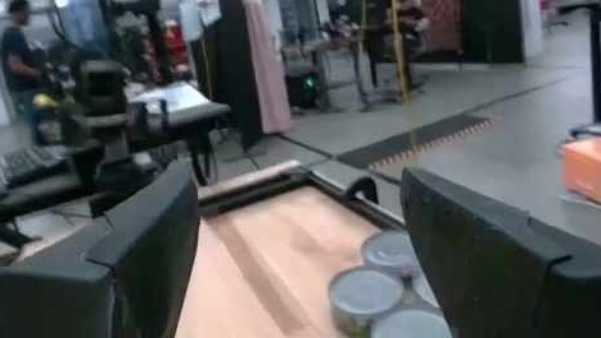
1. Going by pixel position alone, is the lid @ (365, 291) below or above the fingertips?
Below
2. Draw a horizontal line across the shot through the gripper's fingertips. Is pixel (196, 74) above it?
Yes
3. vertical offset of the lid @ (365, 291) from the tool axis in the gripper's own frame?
300 mm down
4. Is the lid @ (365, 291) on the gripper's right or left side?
Right
